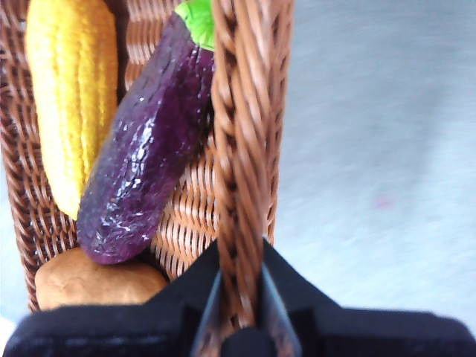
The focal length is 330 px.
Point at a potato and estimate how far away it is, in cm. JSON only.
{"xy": [92, 282], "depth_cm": 20.5}
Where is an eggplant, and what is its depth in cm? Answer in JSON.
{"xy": [146, 149], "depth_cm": 15.4}
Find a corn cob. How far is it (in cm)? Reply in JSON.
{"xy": [71, 97], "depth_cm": 18.8}
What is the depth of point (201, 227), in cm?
18.4
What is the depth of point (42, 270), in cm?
21.8
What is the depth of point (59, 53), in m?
0.181
